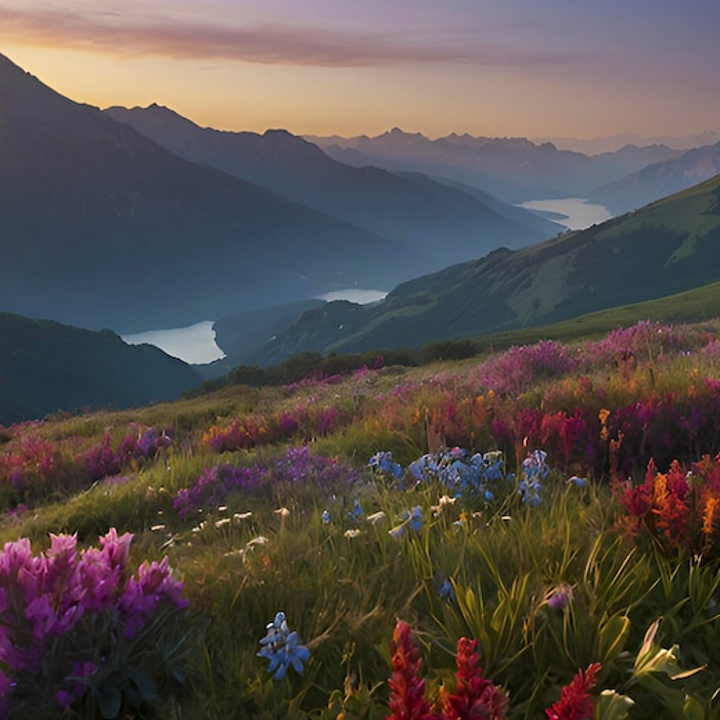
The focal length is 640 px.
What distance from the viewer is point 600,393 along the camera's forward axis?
6.77m

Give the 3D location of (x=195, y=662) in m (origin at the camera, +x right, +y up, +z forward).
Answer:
(-0.66, -1.22, 2.56)

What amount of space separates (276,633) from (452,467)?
192 centimetres

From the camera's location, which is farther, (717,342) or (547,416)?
(717,342)

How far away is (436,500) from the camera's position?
4032 millimetres

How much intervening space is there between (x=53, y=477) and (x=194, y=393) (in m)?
33.2

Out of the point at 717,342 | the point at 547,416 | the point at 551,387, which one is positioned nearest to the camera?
the point at 547,416

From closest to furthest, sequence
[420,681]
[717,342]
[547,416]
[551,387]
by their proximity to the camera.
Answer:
1. [420,681]
2. [547,416]
3. [551,387]
4. [717,342]

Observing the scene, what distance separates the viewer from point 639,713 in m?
2.27

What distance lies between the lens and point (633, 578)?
9.32 feet

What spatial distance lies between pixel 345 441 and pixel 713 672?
512cm

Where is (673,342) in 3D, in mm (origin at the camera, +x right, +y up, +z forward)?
(6444, 347, 13520)

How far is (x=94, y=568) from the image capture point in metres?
2.57

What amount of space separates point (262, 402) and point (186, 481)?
13.8 m

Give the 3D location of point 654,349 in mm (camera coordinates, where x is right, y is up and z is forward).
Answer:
(5574, 188, 12450)

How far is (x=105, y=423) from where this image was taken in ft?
66.4

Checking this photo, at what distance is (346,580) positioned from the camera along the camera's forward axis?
2883mm

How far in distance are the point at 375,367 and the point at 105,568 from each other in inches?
1023

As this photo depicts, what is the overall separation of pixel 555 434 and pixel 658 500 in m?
2.11

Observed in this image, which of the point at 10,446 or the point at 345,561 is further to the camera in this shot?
the point at 10,446

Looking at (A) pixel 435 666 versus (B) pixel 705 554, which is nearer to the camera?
(A) pixel 435 666

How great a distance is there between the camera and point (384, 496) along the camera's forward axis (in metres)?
4.21

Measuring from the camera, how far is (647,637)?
7.33 ft
